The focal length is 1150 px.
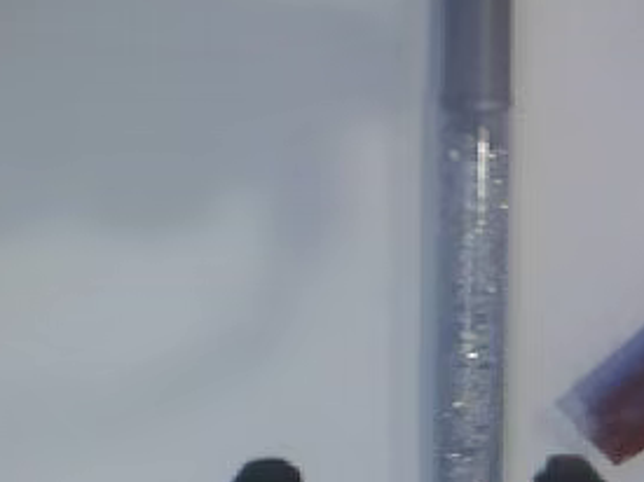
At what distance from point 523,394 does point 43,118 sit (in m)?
0.109

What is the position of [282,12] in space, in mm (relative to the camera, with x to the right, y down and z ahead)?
(-7, -42, 215)

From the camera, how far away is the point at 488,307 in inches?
8.64

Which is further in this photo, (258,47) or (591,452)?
(591,452)

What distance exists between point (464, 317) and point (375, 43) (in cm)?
5.5

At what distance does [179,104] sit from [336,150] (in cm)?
3.1

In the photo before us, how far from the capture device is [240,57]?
21.7cm

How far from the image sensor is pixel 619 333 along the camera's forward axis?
23.2cm

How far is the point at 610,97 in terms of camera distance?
219mm

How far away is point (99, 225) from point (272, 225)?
33 millimetres

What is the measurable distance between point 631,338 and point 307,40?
0.291 ft

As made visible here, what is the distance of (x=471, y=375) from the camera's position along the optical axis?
0.224 metres

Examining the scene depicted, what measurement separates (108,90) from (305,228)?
0.148ft

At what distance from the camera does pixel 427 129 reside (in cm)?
22.0

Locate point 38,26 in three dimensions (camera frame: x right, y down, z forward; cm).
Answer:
(-5.2, -3.9, 21.5)

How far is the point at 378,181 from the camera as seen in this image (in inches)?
8.77

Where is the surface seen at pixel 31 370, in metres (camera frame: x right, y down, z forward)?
(-0.057, 0.026, 0.232)

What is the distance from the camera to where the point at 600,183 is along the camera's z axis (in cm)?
22.3

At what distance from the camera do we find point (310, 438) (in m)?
0.237
